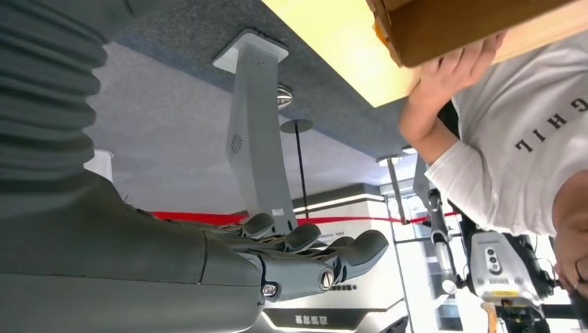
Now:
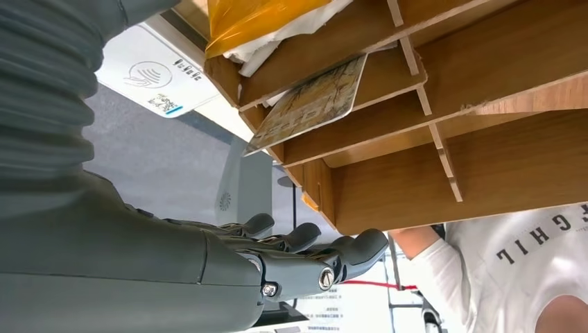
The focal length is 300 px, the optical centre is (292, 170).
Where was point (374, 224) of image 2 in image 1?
[440, 49]
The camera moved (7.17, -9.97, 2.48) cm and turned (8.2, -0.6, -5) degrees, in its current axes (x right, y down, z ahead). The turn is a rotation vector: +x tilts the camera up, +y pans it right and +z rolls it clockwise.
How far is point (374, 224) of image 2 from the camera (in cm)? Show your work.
In image 1: (440, 49)
Lens distortion: small
Without the rotation = (440, 49) rotated by (-8.2, 0.6, 5) degrees = (445, 109)
Parallax in y = 109 - 224 = -115 px
Pixels from centre = 109 - 170 = -61 px
Depth = (focal length · move down - pixels from centre · move ahead) / parallax = (300 · (-9.97) - (-61) · 2.48) / (-115) = (-2991 - (-151.28)) / (-115) = -2839.72 / (-115) = 24.7 cm
